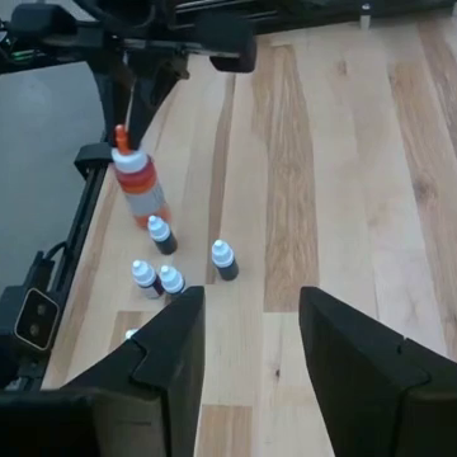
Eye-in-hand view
Query: The orange bottle at (x=137, y=177): left or right of the hand? Answer in a sentence.
Result: I'm going with left.
Query: What distance separates the small bottle at (x=163, y=235) from the camera? Tell me briefly.
Result: About 14.6 inches.
Query: State the lateral offset of the small bottle at (x=163, y=235) with respect to the gripper tips. Answer in a sentence.
Result: That's 2.2 inches left.
Query: How far away along the pointing direction is the orange bottle at (x=137, y=177) from the gripper fingertips? Tell me briefly.
Result: Close to 9.7 inches.
